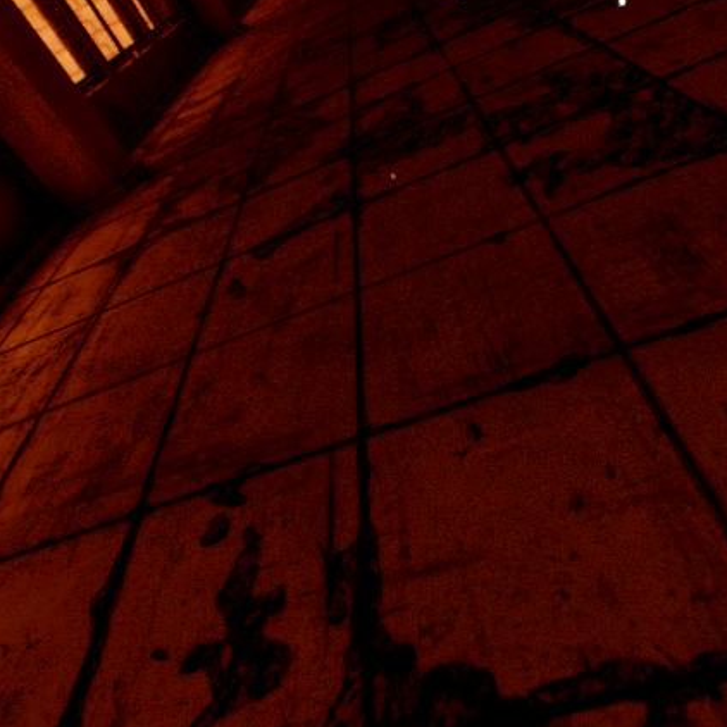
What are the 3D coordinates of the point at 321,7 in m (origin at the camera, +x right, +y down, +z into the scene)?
(-0.47, -4.16, 6.33)

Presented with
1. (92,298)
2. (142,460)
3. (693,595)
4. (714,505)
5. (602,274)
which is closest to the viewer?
(693,595)

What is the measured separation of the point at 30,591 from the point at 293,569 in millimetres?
673

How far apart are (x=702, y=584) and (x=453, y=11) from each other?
3942mm

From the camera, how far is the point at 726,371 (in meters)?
0.90

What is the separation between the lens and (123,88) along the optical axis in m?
4.94

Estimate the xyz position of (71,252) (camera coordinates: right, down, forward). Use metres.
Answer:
(-1.57, -0.61, 3.12)

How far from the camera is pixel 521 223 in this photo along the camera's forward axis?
1.49 meters

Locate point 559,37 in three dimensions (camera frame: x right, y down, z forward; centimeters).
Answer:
(91, -151, 241)

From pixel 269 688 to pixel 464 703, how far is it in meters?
0.32

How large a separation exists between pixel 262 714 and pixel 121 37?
40845 mm

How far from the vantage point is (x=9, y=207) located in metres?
3.31

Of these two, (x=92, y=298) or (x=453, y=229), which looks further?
(x=92, y=298)

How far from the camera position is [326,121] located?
2.95 meters

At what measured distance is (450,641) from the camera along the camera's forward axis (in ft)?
2.67

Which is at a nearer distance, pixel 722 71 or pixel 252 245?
pixel 722 71

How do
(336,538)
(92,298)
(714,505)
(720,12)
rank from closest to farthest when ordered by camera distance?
(714,505), (336,538), (720,12), (92,298)

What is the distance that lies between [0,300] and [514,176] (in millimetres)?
2569

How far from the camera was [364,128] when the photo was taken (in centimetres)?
261

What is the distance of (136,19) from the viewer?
5.73 m

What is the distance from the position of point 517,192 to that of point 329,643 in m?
1.30

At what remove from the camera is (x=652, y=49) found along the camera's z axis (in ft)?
6.29

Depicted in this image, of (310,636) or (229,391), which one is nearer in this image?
(310,636)
